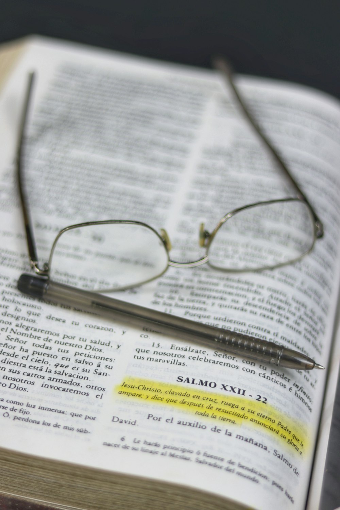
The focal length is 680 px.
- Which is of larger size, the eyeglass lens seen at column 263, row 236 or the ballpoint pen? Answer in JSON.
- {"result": "ballpoint pen"}
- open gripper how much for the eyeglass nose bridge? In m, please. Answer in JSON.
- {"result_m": 0.018}
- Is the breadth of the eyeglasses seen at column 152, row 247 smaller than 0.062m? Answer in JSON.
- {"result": false}
